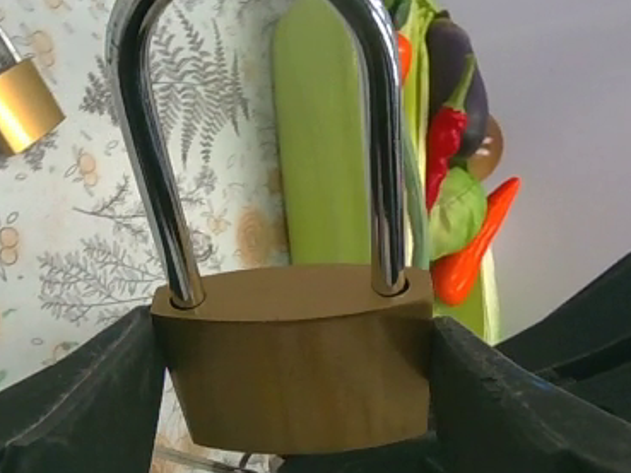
20 cm: is the spot at pixel column 84, row 94 farther than that from the camera? True or false? Answer: true
How far does the camera sit from the spot at pixel column 112, row 64? Use cm. Tell me briefly. Answer: 10.6 cm.
Would you say the spot at pixel column 402, row 344 is behind the spot at pixel column 276, row 195, depth-wise, from the camera's view? True or false? Answer: false
Depth estimate for the spot at pixel column 284, row 282, please. Use cm. Tell me briefly. Answer: Looks like 14.2 cm.
The spot at pixel column 411, row 328 vs the spot at pixel column 604, row 14: is the first one farther from the camera? True or false? Answer: false
how far the spot at pixel column 402, row 344 from the spot at pixel column 276, row 195
Use cm. Tell me briefly. Answer: ~36.4 cm
